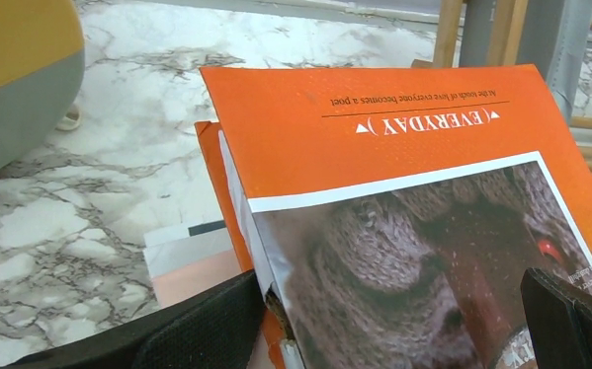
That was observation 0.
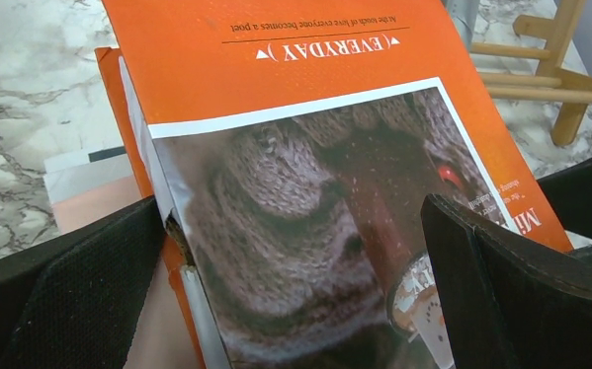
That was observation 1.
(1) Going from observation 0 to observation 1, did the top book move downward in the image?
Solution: no
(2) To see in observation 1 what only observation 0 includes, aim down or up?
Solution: up
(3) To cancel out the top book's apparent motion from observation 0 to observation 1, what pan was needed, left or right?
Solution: left
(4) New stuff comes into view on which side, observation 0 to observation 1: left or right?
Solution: right
